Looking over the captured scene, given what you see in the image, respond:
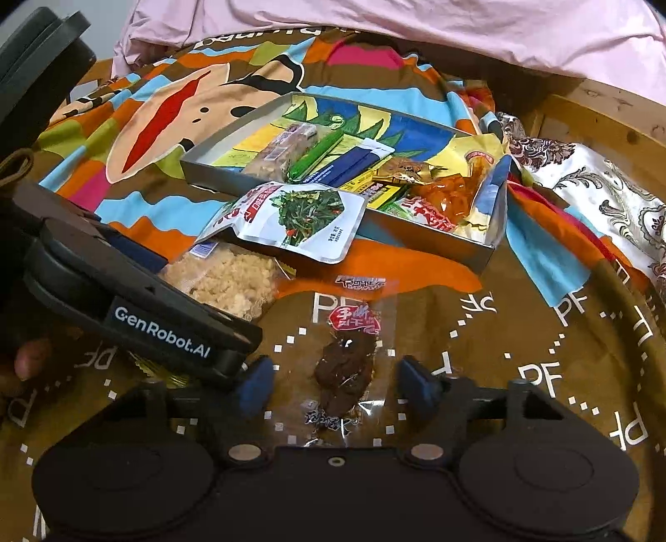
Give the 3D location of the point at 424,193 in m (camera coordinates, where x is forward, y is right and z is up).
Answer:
(0.290, 0.087, 0.093)

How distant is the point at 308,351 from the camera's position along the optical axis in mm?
172

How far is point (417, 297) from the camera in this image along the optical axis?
20.1 centimetres

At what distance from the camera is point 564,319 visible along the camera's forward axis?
187 millimetres

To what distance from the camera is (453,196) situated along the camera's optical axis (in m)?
0.282

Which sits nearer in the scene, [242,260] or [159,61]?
[242,260]

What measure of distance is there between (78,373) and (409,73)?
24.28 inches

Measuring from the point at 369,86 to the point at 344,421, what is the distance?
1.734 feet

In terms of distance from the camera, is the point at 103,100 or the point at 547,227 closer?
the point at 547,227

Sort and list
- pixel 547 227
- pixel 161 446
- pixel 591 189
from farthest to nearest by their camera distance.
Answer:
pixel 591 189 > pixel 547 227 > pixel 161 446

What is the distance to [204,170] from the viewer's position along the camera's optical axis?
1.019ft

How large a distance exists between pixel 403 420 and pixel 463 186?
9.47 inches

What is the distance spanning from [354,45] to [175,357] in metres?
0.662

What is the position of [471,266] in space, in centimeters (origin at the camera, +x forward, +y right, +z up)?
(23.7, 11.0, 1.7)

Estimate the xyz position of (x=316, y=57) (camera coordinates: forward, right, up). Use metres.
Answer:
(0.472, -0.037, 0.435)

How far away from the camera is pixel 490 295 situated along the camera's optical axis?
0.648ft

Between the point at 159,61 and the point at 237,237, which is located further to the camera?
the point at 159,61

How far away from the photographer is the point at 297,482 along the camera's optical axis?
0.159 ft

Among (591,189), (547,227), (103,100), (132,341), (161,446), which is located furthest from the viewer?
(103,100)

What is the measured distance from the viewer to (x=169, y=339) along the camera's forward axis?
0.093 metres

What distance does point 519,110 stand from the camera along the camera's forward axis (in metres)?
0.594

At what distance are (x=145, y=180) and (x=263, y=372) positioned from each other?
1.019 ft

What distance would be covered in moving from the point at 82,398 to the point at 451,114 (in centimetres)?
59.5
